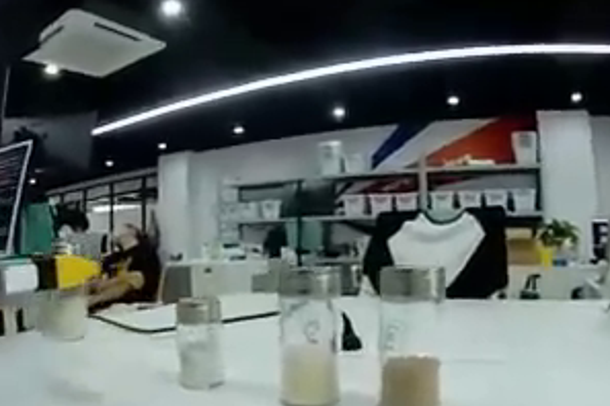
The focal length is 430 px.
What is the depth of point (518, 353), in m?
0.49
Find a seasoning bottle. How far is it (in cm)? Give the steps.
Position in the image: (411, 290)
Edge pixels: (378, 343), (438, 344)
Apparent span = sqrt((438 - 378)^2 + (344 - 343)^2) = 60 px
Real span: about 4.8 cm
Distance = focal length * real span / apparent span = 430 * 4.8 / 60 = 34.4 cm
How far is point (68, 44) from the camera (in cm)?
271.4
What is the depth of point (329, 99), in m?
5.05
